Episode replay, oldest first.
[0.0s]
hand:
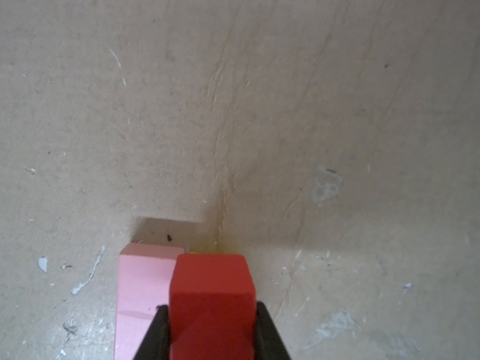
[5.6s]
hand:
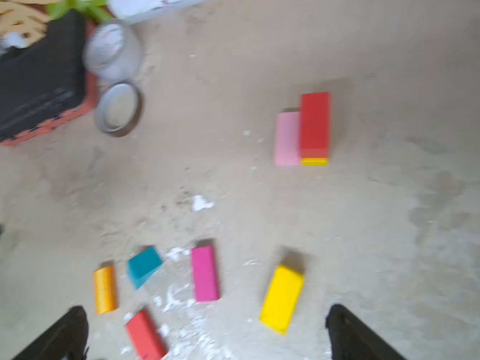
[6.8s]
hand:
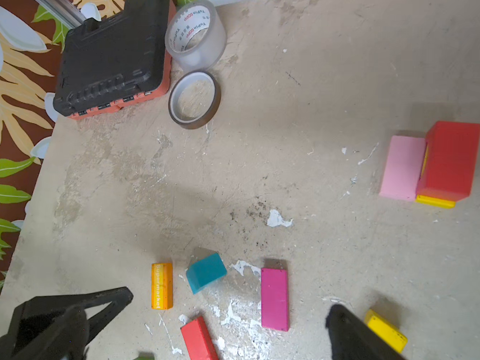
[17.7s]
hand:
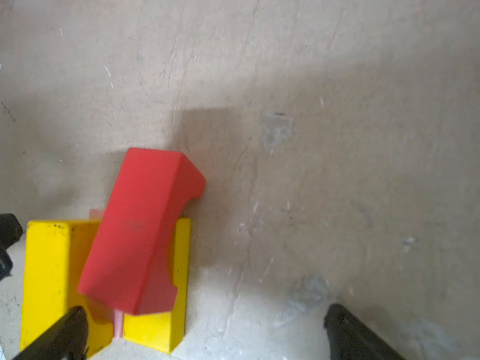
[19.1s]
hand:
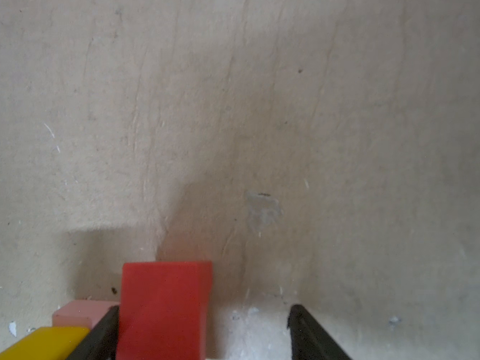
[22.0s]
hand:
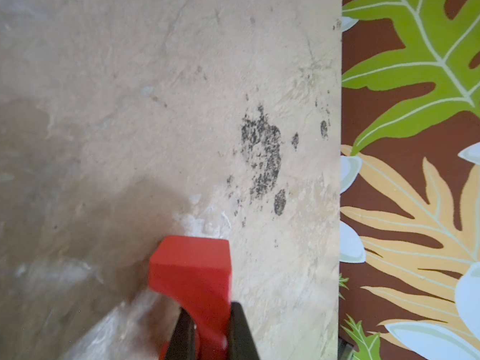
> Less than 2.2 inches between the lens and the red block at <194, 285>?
No
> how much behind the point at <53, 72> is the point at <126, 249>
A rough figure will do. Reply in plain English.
1 inch, approximately.
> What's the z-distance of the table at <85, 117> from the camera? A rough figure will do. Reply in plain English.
Approximately 3 inches.
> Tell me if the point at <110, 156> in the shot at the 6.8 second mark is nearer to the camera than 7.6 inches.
No
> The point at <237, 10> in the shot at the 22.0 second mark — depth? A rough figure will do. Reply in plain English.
About 5 inches from the camera.
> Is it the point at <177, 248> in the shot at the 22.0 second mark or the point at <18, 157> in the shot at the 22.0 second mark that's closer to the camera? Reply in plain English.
The point at <18, 157> in the shot at the 22.0 second mark is closer.
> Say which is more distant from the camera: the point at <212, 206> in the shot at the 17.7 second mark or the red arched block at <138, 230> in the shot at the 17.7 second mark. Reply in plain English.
Farther: the point at <212, 206> in the shot at the 17.7 second mark
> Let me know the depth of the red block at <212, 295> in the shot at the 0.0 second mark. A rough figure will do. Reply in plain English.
Somewhere near 3 inches.
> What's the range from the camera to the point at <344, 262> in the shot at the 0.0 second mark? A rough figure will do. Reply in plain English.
The depth is 5 inches.
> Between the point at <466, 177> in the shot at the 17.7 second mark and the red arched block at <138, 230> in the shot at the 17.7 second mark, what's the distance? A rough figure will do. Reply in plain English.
5 inches
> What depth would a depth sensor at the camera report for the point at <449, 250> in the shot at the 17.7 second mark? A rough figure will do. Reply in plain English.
4 inches or so.
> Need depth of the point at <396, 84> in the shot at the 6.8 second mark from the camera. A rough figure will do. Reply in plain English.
The camera is 12 inches from the point at <396, 84> in the shot at the 6.8 second mark.
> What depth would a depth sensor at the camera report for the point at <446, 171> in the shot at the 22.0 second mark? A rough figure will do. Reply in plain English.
12 inches or so.
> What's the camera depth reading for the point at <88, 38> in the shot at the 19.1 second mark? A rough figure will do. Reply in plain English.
Looks like 5 inches.
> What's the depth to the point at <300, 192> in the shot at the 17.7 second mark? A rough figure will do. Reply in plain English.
4 inches from the camera.
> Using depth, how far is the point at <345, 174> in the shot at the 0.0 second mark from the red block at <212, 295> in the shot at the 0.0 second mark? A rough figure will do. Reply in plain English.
roughly 3 inches
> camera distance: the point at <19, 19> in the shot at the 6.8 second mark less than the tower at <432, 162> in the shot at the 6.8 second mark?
No
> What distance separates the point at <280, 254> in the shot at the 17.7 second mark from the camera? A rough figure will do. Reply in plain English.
4 inches, roughly.
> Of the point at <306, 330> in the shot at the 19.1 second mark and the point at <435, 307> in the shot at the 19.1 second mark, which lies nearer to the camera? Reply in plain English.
The point at <306, 330> in the shot at the 19.1 second mark is nearer the lens.
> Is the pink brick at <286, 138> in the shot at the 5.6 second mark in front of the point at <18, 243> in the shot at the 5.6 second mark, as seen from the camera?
Yes
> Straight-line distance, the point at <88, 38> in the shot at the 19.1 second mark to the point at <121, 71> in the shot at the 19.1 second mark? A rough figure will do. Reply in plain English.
1 inch
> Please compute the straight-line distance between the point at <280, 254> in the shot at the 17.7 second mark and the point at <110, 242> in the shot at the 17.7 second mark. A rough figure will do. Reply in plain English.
I get 3 inches.
